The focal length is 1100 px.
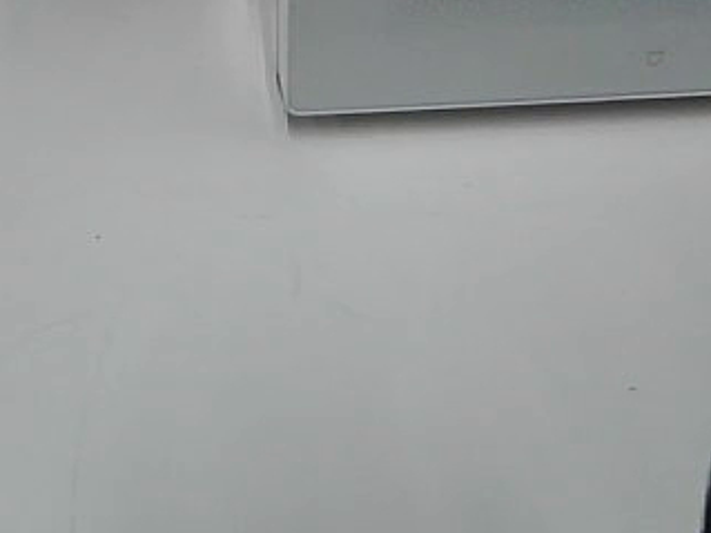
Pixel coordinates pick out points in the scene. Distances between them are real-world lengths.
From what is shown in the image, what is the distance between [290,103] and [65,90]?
0.406 ft

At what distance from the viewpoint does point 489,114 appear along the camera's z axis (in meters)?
0.562

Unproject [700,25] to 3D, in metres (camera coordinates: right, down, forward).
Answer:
(0.159, -0.111, 0.526)

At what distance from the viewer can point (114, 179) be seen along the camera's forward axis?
1.697 ft

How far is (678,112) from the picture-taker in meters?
0.568

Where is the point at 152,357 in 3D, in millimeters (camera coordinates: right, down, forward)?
(-84, 38, 449)

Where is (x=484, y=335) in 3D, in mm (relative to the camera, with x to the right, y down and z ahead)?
(54, 29, 467)

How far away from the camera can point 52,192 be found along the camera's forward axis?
0.509 m

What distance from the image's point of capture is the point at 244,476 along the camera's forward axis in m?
0.414

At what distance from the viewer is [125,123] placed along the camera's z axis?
0.544m

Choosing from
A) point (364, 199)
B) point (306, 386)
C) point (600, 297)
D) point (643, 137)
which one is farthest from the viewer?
point (643, 137)

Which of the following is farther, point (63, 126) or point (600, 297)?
point (63, 126)

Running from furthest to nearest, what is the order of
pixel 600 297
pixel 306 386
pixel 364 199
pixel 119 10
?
pixel 119 10 → pixel 364 199 → pixel 600 297 → pixel 306 386

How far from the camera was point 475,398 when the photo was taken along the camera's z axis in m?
0.445

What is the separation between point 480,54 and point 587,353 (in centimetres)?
15.0

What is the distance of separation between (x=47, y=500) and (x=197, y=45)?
0.279 m

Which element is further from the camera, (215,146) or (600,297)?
(215,146)

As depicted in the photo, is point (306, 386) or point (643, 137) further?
point (643, 137)

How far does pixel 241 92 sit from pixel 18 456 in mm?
233

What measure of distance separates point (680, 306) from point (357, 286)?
0.452 ft

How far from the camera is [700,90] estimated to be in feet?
1.822

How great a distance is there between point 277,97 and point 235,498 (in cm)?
23.3

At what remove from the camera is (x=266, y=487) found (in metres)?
0.412
